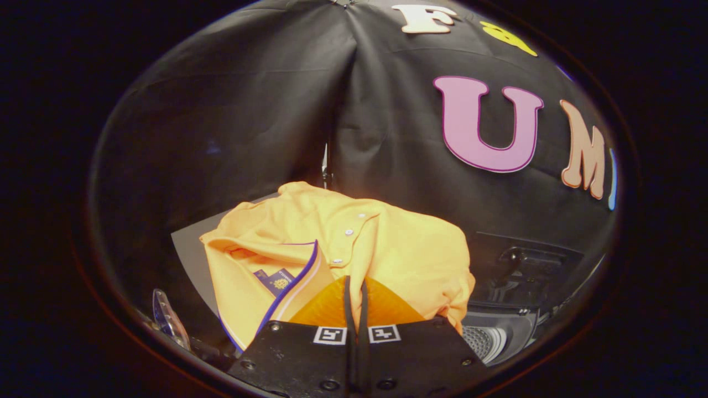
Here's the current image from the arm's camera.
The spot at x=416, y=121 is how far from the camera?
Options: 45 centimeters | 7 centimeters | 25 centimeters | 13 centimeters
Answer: 45 centimeters
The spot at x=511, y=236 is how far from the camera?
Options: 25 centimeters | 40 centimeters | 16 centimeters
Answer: 40 centimeters
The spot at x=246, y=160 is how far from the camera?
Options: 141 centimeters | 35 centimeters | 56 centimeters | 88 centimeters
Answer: 35 centimeters
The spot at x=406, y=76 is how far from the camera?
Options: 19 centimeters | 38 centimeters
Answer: 38 centimeters
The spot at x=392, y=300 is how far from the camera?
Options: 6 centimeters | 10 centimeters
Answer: 10 centimeters
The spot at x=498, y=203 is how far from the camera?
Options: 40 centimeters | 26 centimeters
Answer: 40 centimeters
